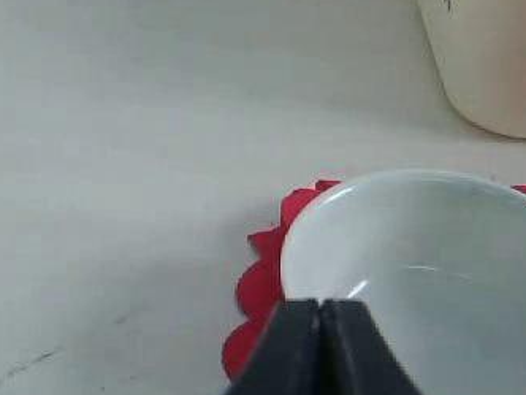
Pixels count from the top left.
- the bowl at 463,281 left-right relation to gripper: right
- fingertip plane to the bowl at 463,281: 21cm
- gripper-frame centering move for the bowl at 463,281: 6cm right and 11cm down
